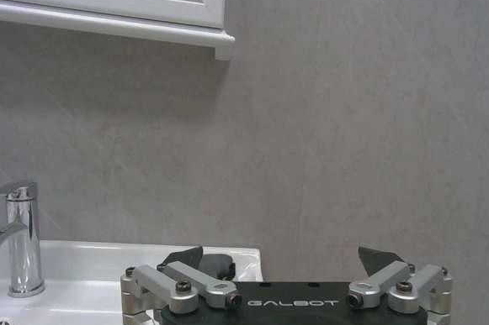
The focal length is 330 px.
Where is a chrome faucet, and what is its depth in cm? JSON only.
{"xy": [21, 232], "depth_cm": 51.5}
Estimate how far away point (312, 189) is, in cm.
66.7
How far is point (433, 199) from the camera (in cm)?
70.2
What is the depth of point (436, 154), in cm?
68.7
